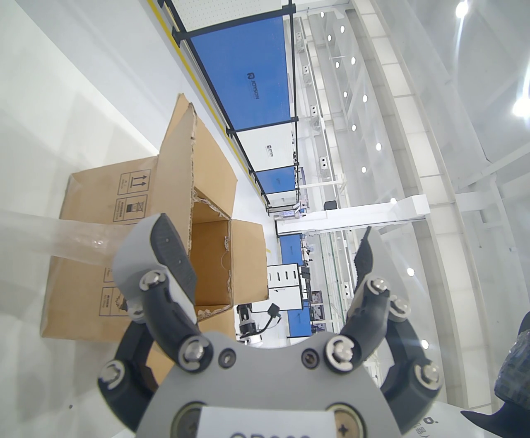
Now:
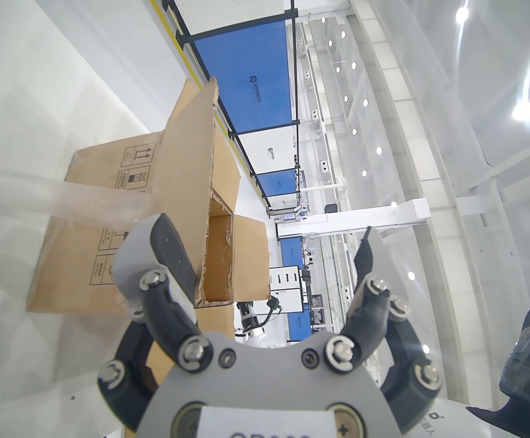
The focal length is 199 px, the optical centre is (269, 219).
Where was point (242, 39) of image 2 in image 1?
[240, 36]
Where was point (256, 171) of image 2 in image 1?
[255, 169]
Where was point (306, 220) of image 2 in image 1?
[305, 217]
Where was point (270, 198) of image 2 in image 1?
[269, 195]
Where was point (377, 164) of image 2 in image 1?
[376, 161]
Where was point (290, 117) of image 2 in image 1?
[288, 113]
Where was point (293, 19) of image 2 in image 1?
[291, 15]
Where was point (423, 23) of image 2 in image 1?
[423, 18]
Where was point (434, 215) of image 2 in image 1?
[433, 212]
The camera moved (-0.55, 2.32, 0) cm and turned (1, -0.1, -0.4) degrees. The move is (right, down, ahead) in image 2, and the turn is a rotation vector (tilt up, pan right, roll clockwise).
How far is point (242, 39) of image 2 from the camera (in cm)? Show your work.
Match in image 1: (240, 36)
Lens distortion: too large to triangulate
Depth ≈ 187.3 cm
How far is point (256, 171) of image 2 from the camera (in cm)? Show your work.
Match in image 1: (255, 169)
Lens distortion: small
Without the rotation = (255, 169) rotated by (-1, 0.1, 0.4) degrees = (256, 173)
Parallax in y = 173 − 171 = 2 px, too small to triangulate
Depth ≈ 418.7 cm
